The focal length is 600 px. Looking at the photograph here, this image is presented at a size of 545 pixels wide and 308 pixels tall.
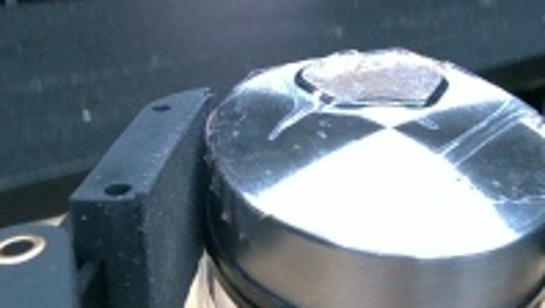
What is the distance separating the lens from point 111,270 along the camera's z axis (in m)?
0.074

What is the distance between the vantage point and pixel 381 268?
0.069m

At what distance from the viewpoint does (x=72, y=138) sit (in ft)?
0.702

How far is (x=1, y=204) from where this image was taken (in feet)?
0.619

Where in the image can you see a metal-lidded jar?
(392, 182)

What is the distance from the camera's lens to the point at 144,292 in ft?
0.244

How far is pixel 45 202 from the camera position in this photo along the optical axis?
193 millimetres
